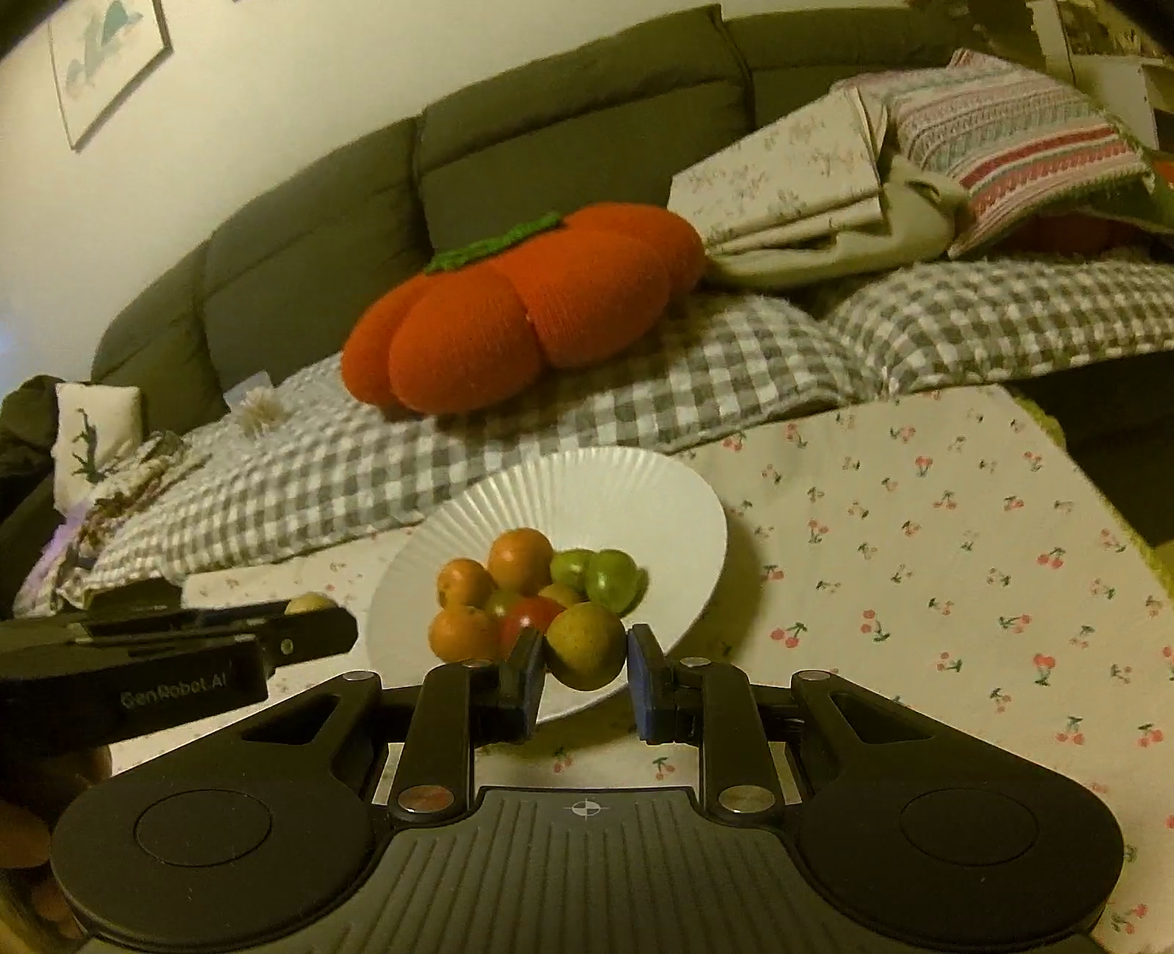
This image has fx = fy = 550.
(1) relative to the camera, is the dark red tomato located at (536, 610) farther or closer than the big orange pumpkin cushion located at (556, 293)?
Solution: closer
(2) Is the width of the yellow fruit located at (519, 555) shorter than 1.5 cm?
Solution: No
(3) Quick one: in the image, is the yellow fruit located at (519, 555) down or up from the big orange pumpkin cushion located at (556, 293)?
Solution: down
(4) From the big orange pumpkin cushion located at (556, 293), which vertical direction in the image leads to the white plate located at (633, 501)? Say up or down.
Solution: down
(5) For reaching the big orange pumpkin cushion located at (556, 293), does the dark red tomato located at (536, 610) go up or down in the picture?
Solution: up
